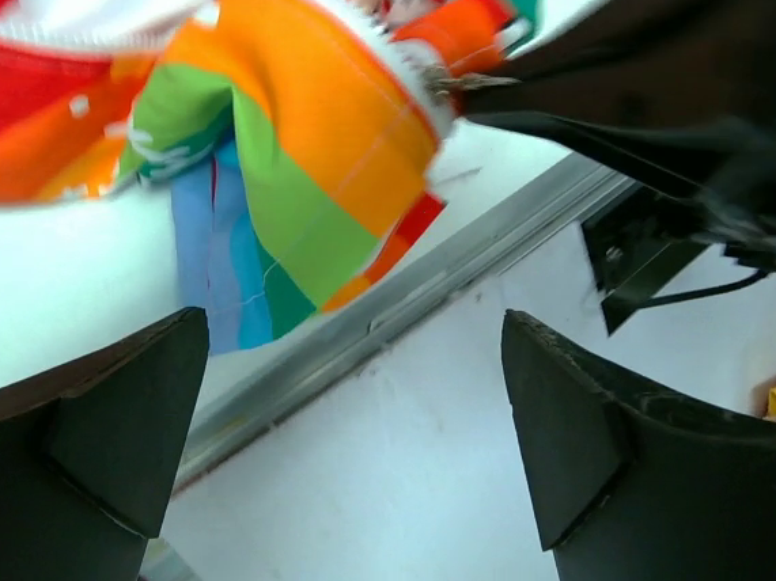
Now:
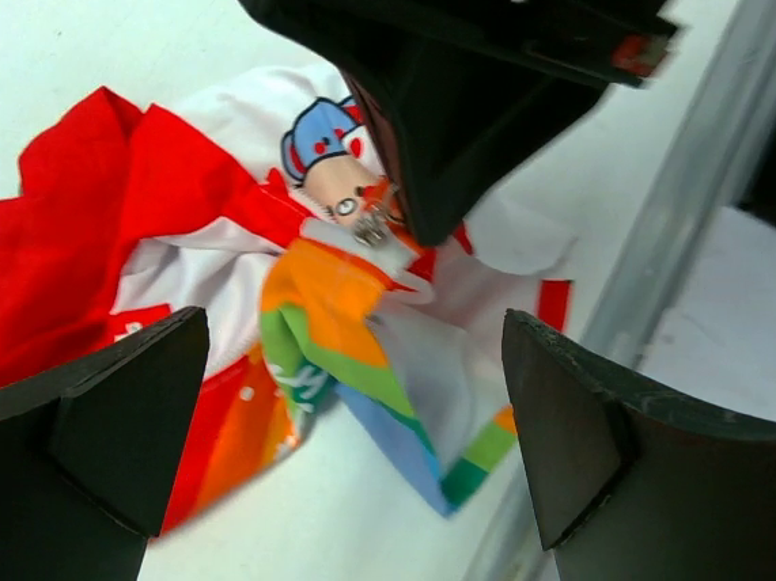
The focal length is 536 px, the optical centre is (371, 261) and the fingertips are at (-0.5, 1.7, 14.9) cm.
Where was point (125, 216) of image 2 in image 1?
out of view
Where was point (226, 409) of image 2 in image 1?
[40, 105]
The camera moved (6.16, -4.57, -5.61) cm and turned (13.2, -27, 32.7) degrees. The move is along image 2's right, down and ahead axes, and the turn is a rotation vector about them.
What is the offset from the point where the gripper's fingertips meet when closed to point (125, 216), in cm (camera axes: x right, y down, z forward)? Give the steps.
Same point in image 1: out of view, so can't triangulate
Depth ≈ 34.2 cm
Right of the camera = (x - centre x) * depth / focal length = (125 - 371) * 34.2 / 536 = -15.7 cm
Down from the camera = (y - centre y) * depth / focal length = (216 - 261) * 34.2 / 536 = -2.9 cm
From the fingertips = (right, down, depth) - fingertips = (-15.7, -2.9, 34.2) - (-0.5, 1.7, 14.9) = (-15.2, -4.6, 19.3) cm
Would the fingertips close on that exact spot? no
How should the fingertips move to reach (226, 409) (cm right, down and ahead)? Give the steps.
Same point in image 1: (40, 105)
Lens distortion: small
Corrected for the turn = (40, 105) rotated by (-13.2, 27, -32.7) degrees = (324, 347)
Parallax in x = 324 - 226 = 98 px
Pixels from centre = 324 - 371 = -47 px
Depth = (focal length * move right - pixels from centre * move ahead) / parallax = (536 * 6.16 - (-47) * (-5.61)) / 98 = (3301.76 - 263.67) / 98 = 3038.09 / 98 = 31.0 cm
Right of the camera = (x - centre x) * depth / focal length = (226 - 371) * 31.0 / 536 = -8.4 cm
Down from the camera = (y - centre y) * depth / focal length = (409 - 261) * 31.0 / 536 = 8.6 cm
From the fingertips = (right, down, depth) - fingertips = (-8.4, 8.6, 31.0) - (-0.5, 1.7, 14.9) = (-7.9, 6.9, 16.1) cm
Would the fingertips close on that exact spot? no
